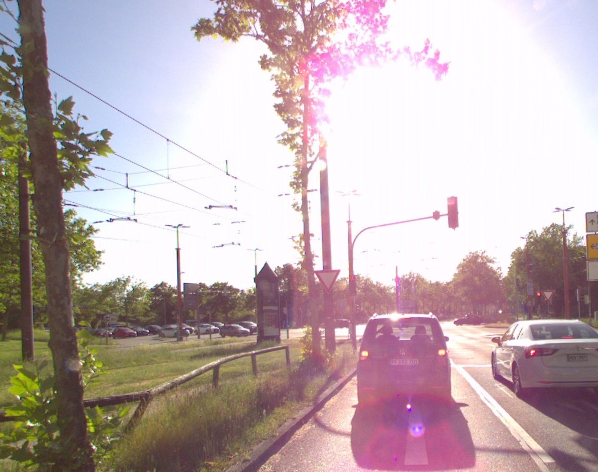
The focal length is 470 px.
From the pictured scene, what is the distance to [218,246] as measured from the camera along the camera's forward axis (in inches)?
954

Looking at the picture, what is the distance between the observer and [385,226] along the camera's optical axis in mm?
17949

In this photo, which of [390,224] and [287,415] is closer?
[287,415]

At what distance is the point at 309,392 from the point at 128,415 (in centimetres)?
463

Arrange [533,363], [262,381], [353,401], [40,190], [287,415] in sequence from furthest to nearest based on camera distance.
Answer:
[262,381] → [353,401] → [533,363] → [287,415] → [40,190]

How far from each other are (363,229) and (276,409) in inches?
467

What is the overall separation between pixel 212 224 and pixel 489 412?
63.9ft

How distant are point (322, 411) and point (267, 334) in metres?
23.6

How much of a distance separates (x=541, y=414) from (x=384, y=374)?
2688 millimetres

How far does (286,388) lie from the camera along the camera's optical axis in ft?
28.6

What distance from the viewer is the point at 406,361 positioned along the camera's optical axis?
7712 millimetres

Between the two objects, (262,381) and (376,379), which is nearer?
(376,379)

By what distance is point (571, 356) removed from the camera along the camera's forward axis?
23.4ft

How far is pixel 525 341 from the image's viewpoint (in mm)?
7819

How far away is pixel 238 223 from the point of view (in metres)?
23.6

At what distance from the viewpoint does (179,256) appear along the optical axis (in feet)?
183

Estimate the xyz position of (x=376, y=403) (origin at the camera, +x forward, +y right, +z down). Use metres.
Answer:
(7.94, 1.37, 2.93)

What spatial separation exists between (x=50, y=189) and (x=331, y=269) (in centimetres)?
1107

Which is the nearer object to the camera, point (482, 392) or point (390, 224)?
point (482, 392)

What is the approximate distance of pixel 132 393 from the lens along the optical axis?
5.67 metres

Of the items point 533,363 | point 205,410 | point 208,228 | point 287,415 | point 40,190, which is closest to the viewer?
point 40,190

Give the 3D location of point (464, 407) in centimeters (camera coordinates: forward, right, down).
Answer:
(710, 274, 279)

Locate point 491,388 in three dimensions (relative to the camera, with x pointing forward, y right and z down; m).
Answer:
(8.98, 4.04, 3.13)
